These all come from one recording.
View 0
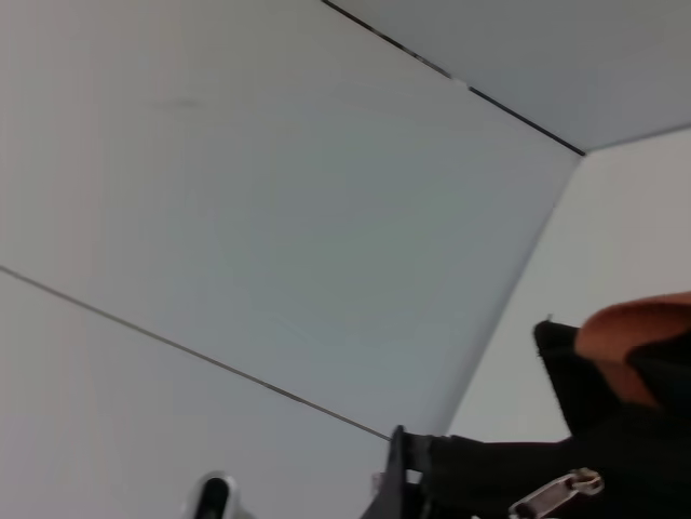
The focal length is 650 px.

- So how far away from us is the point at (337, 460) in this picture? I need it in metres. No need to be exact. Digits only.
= 0.74
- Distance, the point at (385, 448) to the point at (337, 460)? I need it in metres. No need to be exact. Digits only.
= 0.06
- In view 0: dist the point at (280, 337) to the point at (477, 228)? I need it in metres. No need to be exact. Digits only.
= 0.26
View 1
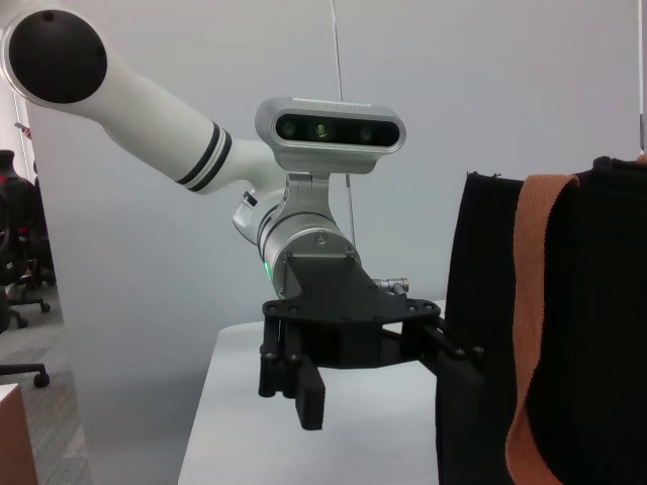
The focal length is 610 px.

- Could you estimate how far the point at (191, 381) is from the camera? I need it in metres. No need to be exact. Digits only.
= 0.84
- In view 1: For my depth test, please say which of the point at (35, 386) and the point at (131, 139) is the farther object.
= point at (35, 386)
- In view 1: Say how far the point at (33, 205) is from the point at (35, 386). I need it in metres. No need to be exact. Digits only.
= 1.08
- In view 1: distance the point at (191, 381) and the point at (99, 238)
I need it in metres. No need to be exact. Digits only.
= 0.23
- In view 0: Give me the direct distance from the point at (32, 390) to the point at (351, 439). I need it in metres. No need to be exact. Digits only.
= 0.34
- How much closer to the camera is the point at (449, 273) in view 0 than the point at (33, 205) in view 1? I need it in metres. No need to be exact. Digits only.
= 2.49
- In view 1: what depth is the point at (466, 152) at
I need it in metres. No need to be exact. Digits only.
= 0.82
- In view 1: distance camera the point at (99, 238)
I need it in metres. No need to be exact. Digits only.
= 0.79
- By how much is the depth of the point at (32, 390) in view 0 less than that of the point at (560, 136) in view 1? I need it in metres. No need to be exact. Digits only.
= 0.16
